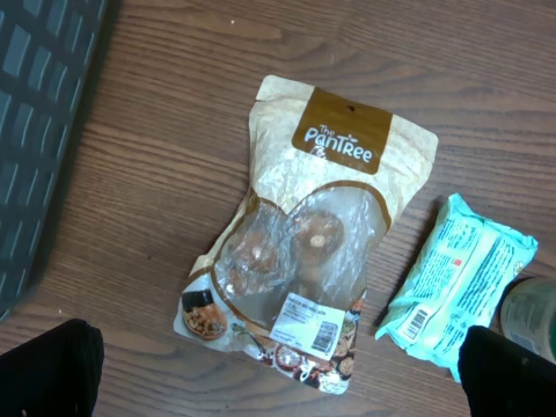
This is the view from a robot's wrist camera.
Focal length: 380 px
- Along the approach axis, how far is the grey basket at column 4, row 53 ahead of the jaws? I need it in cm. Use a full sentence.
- The approach depth from the fingertips to the grey basket at column 4, row 53 is about 13.7 centimeters.
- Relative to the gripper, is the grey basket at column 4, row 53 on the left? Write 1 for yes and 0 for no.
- 1
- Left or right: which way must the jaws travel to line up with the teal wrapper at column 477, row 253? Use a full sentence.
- Compared with the jaws, the teal wrapper at column 477, row 253 is off to the right.
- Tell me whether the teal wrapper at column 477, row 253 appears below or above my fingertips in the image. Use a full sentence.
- The teal wrapper at column 477, row 253 appears above the fingertips in the image.
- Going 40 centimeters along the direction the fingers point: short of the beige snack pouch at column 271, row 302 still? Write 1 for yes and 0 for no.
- 0
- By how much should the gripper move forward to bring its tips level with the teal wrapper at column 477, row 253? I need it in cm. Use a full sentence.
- Looking down the gripper's axis, the fingertips are behind the teal wrapper at column 477, row 253 by 16.9 centimeters.
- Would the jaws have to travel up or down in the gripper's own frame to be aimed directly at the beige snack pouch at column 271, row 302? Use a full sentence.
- For pointing at the beige snack pouch at column 271, row 302, the required vertical shift in the gripper's frame is down.
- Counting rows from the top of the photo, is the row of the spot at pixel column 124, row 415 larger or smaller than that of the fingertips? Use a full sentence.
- The row number is larger for the spot at pixel column 124, row 415.
